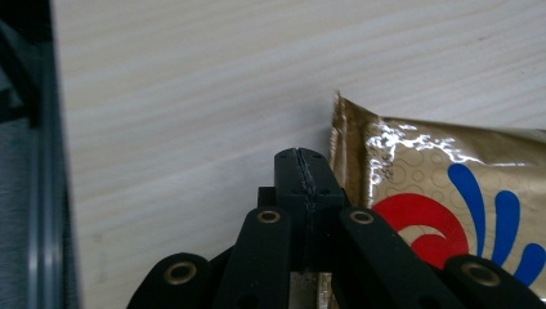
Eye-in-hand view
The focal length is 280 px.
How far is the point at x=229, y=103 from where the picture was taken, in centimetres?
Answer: 17.2
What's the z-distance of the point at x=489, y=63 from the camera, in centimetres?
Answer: 17.3
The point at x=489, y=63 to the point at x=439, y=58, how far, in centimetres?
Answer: 3.0
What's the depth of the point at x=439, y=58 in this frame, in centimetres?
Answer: 17.5
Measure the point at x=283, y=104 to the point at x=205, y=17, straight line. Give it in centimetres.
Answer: 8.2
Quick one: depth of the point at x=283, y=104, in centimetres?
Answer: 17.1
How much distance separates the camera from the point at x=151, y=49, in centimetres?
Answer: 18.2
